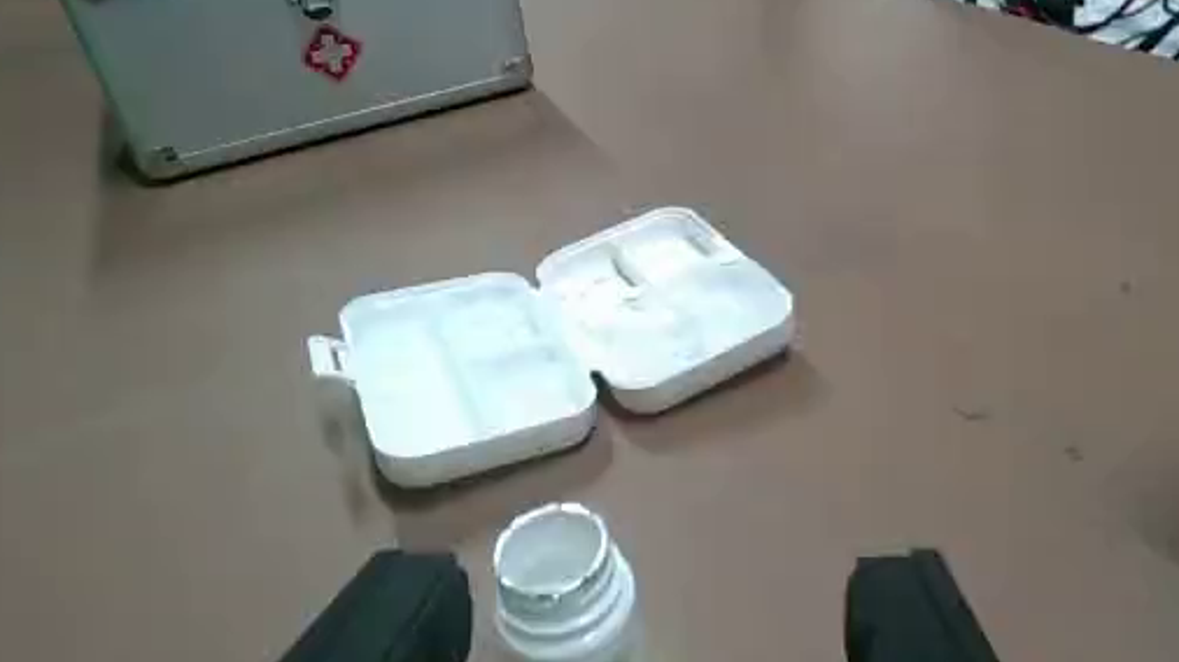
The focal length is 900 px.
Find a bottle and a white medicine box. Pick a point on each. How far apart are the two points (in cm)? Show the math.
Bottle: pixel (567, 616), depth ≈ 19.5 cm
White medicine box: pixel (464, 371), depth ≈ 32.9 cm
Offset across the image ≈ 7.2 cm
Depth offset = 32.9 - 19.5 = 13.4 cm
Distance = sqrt(offset across the image^2 + depth offset^2) = sqrt(7.2^2 + 13.4^2) = 15.2 cm
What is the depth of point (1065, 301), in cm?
35.7
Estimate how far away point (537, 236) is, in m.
0.443
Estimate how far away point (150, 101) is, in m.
0.512
